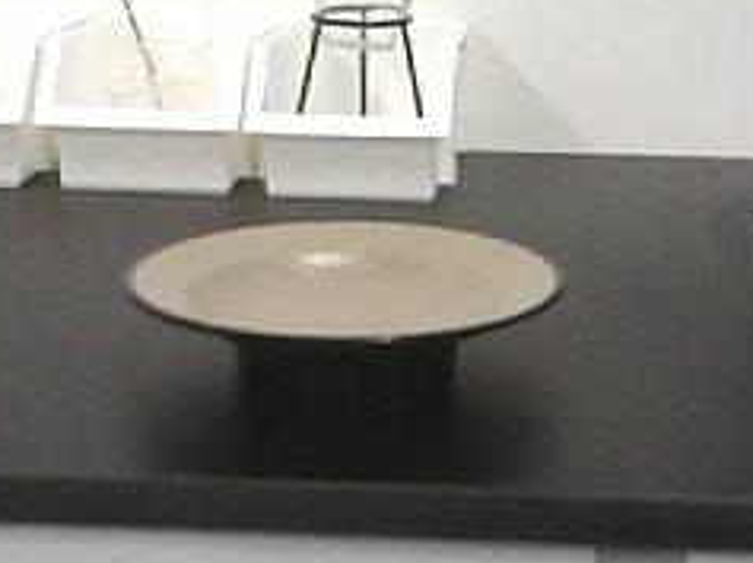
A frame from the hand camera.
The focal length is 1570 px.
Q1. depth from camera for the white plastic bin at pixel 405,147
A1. 46.2 inches

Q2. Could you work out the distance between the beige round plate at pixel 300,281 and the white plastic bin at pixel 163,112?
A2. 14.5 inches

